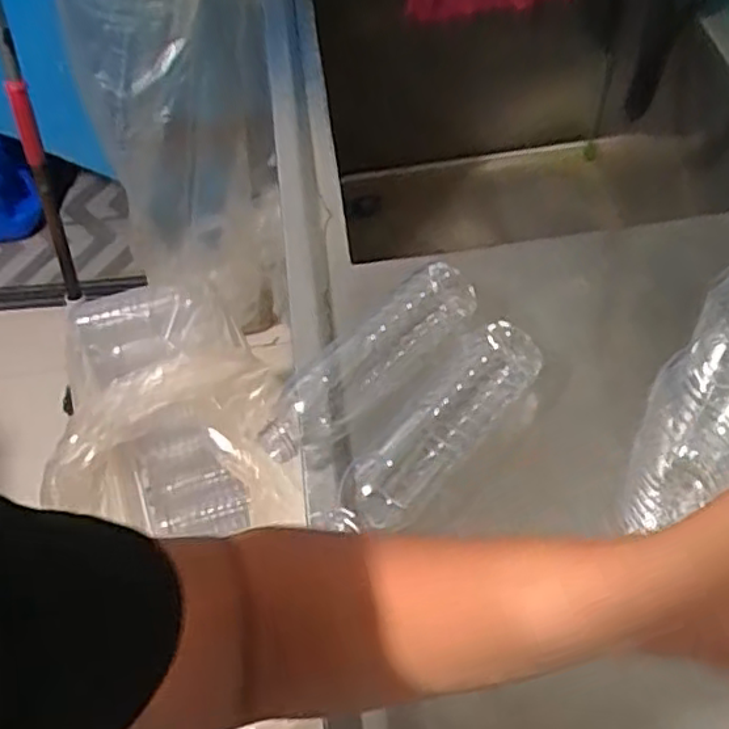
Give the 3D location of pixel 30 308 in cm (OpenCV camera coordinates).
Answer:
(-82.8, -13.8, 190.5)

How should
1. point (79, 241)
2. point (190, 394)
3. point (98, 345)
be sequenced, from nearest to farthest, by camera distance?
point (190, 394) < point (98, 345) < point (79, 241)

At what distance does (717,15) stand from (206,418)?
2.678ft

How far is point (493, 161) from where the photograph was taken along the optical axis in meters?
1.265

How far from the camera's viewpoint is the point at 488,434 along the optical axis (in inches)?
23.12

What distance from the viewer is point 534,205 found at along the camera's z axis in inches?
50.92

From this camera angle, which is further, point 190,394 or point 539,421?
point 190,394

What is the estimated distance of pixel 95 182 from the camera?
2.156 m

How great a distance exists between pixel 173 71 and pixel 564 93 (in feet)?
2.175

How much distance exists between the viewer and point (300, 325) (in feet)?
2.218

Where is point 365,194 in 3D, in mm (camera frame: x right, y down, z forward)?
(1, -278, 1260)

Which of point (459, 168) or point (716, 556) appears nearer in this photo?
point (716, 556)

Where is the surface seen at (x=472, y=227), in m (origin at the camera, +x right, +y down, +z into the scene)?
(0.188, -0.238, 1.332)

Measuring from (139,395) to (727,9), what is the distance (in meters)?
0.868

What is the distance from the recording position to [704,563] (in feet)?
0.721

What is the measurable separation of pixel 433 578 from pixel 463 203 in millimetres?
1086

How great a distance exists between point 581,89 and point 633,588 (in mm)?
1165

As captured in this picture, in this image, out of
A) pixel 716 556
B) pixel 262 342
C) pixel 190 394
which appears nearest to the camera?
pixel 716 556

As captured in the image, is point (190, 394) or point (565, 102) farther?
point (565, 102)

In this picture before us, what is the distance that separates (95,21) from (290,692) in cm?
143.2

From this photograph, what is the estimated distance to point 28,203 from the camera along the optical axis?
1.923 metres

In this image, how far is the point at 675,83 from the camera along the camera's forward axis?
941 mm

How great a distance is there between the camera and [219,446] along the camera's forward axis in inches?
40.40
